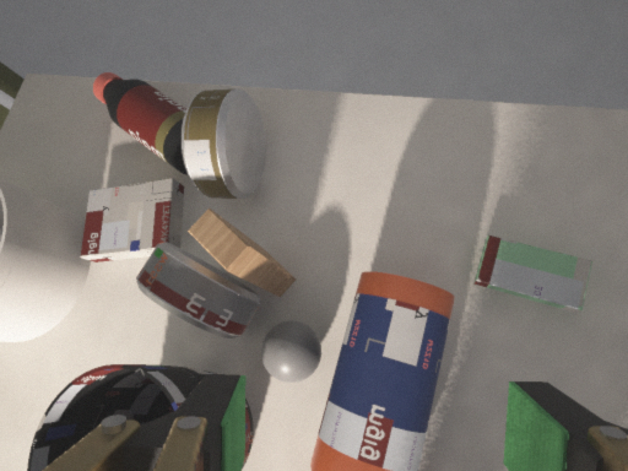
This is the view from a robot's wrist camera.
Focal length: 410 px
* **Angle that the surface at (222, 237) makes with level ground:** 0°
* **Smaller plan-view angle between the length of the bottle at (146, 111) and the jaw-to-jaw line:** 37°
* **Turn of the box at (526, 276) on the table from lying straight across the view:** 20°
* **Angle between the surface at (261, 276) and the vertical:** 0°
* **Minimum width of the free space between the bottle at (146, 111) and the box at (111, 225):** 8mm
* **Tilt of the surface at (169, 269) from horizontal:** 4°
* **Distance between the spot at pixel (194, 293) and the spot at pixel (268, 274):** 50mm
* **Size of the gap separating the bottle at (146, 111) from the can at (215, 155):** 8mm
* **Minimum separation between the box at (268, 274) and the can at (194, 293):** 6mm
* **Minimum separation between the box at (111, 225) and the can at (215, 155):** 40mm
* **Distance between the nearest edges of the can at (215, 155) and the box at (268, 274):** 35mm
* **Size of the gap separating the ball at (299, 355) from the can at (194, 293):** 15mm
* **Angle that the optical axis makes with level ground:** 68°
